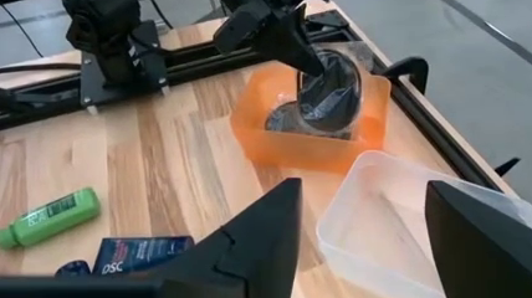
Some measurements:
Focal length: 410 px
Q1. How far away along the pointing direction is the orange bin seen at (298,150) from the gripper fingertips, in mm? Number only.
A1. 352

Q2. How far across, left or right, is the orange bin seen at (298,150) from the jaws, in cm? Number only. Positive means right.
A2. -4.4

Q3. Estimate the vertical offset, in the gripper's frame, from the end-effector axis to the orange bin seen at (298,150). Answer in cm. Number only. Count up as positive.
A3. -14.3

